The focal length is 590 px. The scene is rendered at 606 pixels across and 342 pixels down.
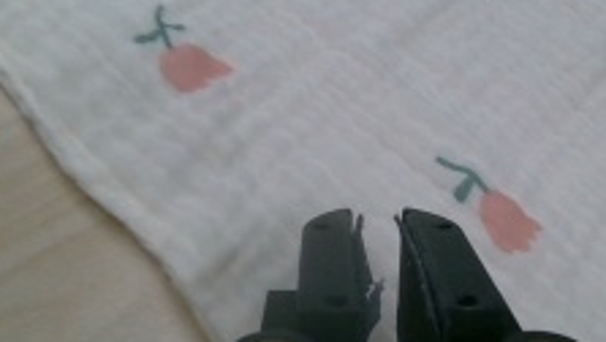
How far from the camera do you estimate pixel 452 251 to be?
8.6 cm

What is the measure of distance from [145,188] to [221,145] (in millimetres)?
21

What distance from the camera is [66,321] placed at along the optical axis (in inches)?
4.33

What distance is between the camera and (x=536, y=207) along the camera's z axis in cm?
14.2

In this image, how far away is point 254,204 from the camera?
0.131m

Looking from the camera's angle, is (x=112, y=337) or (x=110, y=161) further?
(x=110, y=161)

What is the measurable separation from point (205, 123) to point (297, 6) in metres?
0.050

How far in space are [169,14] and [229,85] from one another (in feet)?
0.093

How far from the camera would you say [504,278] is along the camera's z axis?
0.425 ft

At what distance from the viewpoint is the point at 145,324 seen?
0.112 meters

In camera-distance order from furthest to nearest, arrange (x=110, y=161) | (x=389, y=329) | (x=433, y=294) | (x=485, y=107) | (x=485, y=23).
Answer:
(x=485, y=23) > (x=485, y=107) > (x=110, y=161) > (x=389, y=329) > (x=433, y=294)

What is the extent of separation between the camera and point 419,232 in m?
0.092

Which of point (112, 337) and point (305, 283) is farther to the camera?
point (112, 337)

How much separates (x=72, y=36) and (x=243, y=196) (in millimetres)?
61

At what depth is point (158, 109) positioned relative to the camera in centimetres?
14.2

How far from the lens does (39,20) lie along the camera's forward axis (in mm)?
152

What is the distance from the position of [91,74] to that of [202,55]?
2.7 cm

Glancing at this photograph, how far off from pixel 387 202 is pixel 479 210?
0.023 m

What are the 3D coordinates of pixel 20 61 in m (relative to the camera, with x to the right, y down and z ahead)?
(-0.067, -0.026, 0.143)

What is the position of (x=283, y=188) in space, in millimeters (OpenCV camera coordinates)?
(-4, 4, 134)

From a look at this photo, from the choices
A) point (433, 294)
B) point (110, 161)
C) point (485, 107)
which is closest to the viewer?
point (433, 294)

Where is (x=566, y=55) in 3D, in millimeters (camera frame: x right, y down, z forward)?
(79, -34, 177)

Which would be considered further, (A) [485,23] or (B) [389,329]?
(A) [485,23]
